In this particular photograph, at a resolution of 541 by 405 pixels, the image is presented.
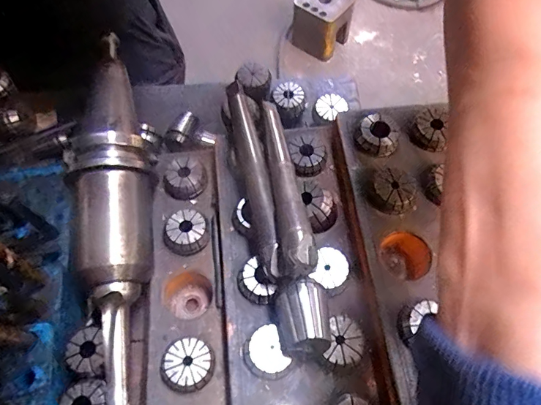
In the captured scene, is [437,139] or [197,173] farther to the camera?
[197,173]

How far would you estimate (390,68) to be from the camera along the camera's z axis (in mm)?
1457

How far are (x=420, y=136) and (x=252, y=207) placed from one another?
0.429 ft

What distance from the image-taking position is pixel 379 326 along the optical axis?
0.830 feet

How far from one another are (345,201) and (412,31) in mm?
1421

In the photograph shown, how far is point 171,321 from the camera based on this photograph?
278 mm

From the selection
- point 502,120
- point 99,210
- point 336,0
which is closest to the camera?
point 502,120

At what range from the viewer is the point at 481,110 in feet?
0.488

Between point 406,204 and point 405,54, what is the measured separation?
1.371 meters

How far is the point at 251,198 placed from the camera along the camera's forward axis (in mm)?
280

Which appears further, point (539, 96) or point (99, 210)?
point (99, 210)

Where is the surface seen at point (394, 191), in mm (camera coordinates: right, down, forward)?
(82, -7, 271)

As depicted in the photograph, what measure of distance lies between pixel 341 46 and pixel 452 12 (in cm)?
139.8

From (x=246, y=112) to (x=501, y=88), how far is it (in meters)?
0.197

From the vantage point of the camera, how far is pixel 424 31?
1.484 metres

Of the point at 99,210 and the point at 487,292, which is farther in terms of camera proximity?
the point at 99,210

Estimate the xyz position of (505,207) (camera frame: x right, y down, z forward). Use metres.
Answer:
(0.072, 0.002, 0.124)

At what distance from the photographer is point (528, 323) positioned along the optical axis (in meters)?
0.102

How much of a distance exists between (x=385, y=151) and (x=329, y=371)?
0.151m

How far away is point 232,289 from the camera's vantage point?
273mm

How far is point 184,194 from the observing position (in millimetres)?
319

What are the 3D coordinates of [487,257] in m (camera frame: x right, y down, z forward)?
(0.065, 0.017, 0.122)

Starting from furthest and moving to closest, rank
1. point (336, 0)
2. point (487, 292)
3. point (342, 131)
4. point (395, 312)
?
point (336, 0), point (342, 131), point (395, 312), point (487, 292)
